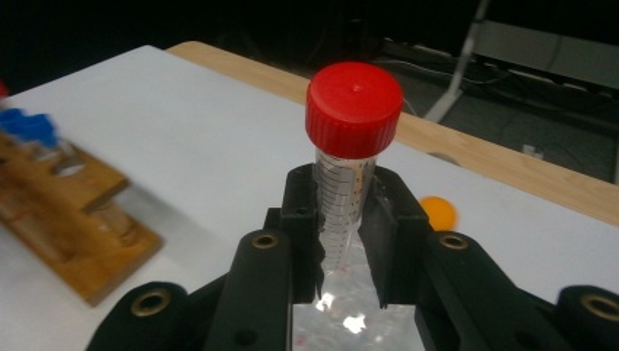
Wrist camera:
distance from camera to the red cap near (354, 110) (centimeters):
5.5
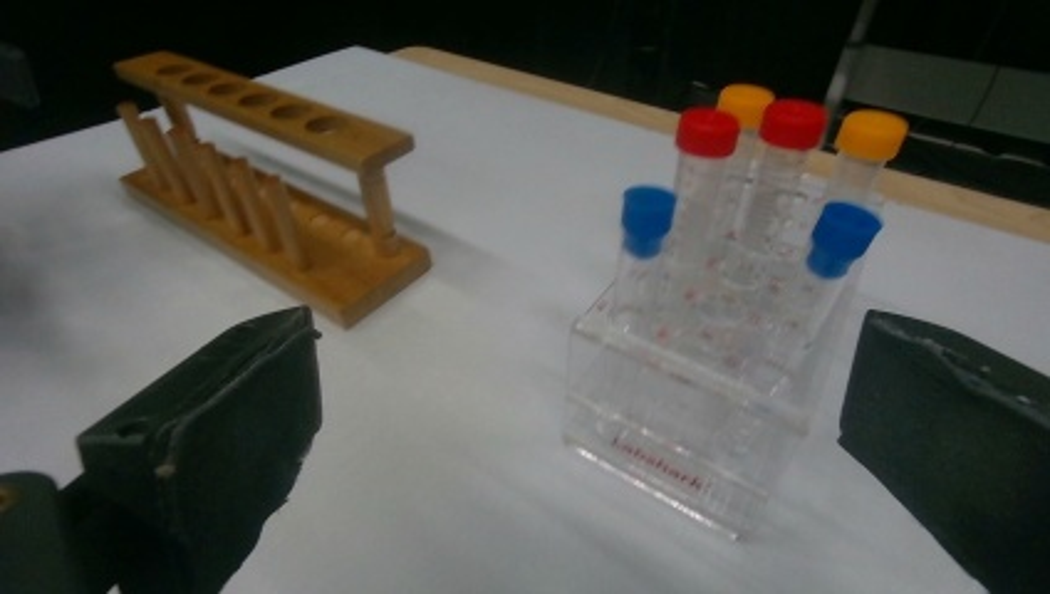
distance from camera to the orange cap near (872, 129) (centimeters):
19.2
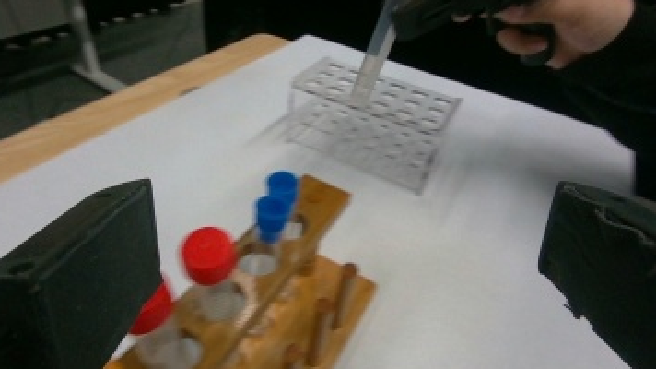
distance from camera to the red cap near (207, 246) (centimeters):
15.2
